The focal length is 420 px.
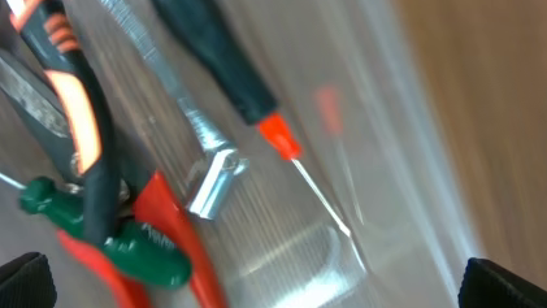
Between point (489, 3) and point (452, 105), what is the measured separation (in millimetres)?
54

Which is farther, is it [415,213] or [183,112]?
[415,213]

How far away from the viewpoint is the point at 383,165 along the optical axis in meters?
0.22

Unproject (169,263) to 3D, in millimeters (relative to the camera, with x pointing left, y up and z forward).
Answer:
(45, -47, 183)

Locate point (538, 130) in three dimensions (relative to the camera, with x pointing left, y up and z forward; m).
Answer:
(-0.148, 0.013, 0.240)

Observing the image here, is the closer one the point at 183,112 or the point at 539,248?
the point at 183,112

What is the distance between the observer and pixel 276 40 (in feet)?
0.62

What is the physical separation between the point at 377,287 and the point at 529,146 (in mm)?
117

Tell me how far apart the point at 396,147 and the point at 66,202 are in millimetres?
157

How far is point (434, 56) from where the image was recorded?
211mm

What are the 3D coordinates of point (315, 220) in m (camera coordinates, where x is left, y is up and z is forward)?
(-0.021, -0.034, 0.221)

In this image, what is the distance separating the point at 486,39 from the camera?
21.6cm

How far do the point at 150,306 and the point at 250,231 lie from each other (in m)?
0.06

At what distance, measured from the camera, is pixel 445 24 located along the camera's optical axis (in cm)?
20.8

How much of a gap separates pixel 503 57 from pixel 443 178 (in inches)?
2.78

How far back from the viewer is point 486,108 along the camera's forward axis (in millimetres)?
228

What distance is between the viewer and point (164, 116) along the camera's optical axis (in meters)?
0.19

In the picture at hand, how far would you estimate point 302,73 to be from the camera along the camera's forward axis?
0.20 metres

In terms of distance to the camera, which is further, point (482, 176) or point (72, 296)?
point (482, 176)

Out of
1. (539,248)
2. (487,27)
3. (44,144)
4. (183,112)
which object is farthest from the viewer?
(539,248)

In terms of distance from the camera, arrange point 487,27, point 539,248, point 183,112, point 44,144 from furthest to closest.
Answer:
point 539,248, point 487,27, point 183,112, point 44,144

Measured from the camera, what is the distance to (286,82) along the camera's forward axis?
0.645 feet

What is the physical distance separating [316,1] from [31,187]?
0.472 ft
